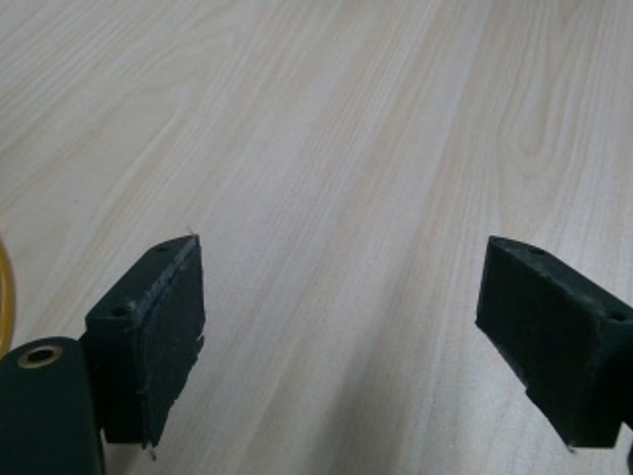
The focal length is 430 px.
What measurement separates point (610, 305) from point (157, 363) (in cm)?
7.7

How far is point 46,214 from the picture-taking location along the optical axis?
0.17m

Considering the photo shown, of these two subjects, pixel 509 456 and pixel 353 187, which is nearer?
pixel 509 456

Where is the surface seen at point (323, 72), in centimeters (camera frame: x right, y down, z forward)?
(0.3, -8.4, 21.8)

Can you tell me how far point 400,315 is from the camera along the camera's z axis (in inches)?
5.99

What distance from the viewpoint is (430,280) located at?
159 mm

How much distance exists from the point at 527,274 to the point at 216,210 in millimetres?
123

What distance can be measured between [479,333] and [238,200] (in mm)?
105

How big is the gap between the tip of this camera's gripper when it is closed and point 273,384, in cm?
5.3

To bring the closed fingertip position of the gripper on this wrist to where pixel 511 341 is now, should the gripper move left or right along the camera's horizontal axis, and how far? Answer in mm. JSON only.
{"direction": "right", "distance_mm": 35}

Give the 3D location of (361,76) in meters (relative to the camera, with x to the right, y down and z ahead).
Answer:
(0.022, -0.081, 0.216)

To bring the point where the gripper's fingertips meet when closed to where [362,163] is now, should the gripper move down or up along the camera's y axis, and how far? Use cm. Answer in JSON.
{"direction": "up", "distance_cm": 4.0}

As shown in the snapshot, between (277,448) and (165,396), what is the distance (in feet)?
0.22

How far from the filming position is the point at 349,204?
176 mm

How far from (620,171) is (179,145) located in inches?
7.56

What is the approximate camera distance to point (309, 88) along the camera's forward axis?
0.21 meters

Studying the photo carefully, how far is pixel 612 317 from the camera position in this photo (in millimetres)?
70

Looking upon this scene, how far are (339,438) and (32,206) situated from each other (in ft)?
0.50

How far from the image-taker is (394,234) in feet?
0.56

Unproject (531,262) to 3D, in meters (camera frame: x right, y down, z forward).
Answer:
(0.043, 0.005, 0.088)

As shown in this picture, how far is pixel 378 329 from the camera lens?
15.0 centimetres

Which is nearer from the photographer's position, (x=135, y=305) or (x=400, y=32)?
(x=135, y=305)

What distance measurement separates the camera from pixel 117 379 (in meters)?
0.07

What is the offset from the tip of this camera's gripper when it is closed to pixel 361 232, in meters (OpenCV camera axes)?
(0.011, -0.010, 0.056)

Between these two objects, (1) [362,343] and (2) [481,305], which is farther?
(1) [362,343]

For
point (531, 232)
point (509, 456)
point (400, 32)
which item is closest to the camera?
point (509, 456)

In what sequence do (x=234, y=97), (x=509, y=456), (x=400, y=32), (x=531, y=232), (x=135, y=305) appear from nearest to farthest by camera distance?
(x=135, y=305) < (x=509, y=456) < (x=531, y=232) < (x=234, y=97) < (x=400, y=32)
